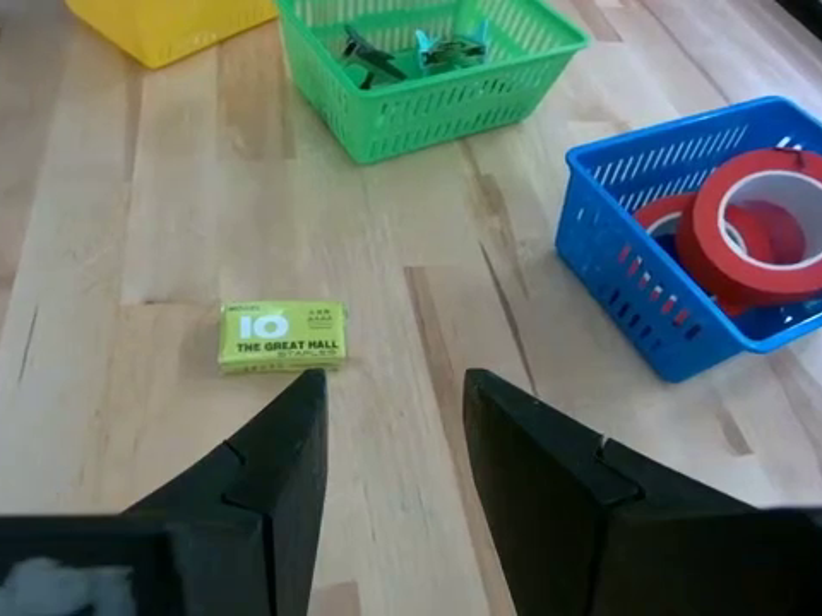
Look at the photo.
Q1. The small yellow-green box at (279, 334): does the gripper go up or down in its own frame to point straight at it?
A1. down

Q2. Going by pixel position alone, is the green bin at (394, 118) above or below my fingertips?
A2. Above.

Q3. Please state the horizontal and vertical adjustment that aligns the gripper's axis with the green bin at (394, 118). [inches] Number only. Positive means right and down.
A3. [0.3, -1.8]

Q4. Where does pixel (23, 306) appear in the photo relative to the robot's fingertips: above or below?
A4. Above.

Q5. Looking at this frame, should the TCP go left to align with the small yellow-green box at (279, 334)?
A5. Yep.

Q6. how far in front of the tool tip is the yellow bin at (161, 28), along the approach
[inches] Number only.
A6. 10.6

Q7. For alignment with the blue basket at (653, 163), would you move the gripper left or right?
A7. right

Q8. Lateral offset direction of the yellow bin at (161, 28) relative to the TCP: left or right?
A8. left

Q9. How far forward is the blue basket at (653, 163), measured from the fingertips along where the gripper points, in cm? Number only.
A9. 19.5

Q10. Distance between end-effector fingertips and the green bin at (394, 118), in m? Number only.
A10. 0.216

